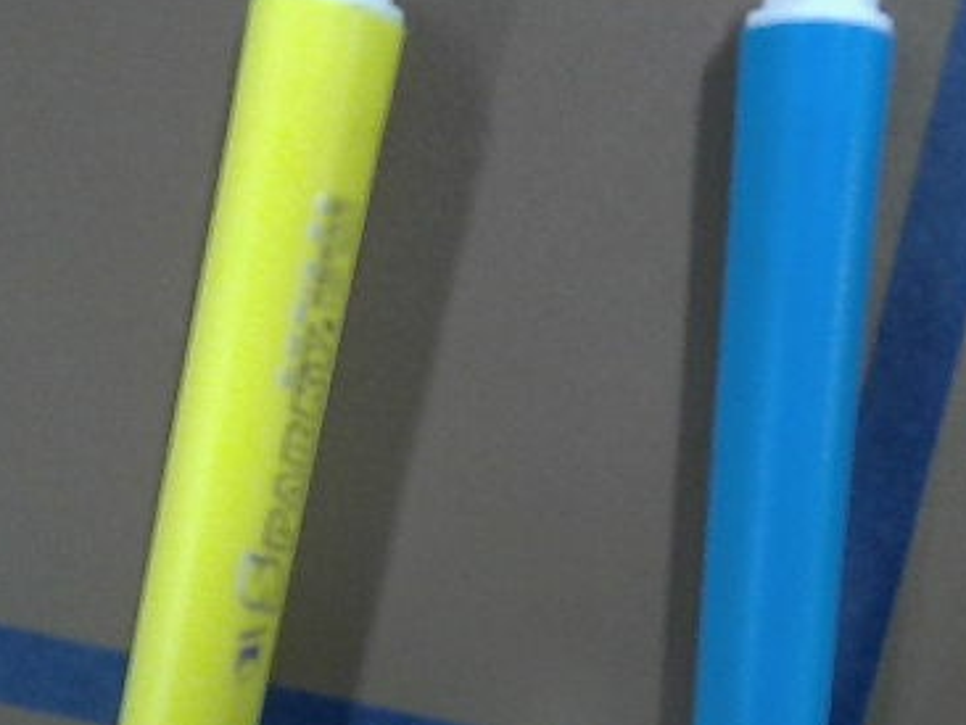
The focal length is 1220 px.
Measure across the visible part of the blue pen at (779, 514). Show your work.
Real size ≈ 1.5 cm
Opposite edges: (710, 508), (844, 520)
Apparent size = √((844 − 710)² + (520 − 508)²) = 135 px
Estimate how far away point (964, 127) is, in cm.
13.7
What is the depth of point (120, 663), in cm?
14.8
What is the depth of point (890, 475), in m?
0.144
